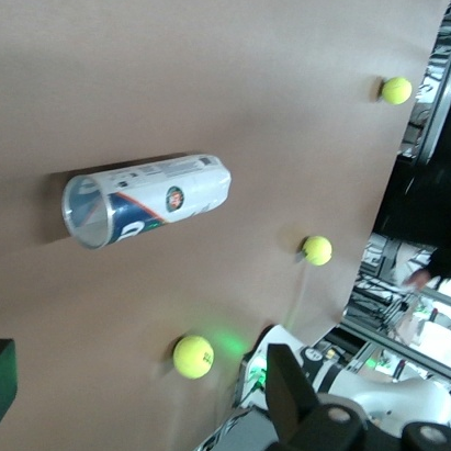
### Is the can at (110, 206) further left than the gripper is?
yes

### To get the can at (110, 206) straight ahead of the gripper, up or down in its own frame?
up

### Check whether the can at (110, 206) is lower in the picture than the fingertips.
no

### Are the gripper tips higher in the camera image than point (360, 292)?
no

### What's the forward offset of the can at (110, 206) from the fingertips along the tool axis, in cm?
approx. 24.8cm

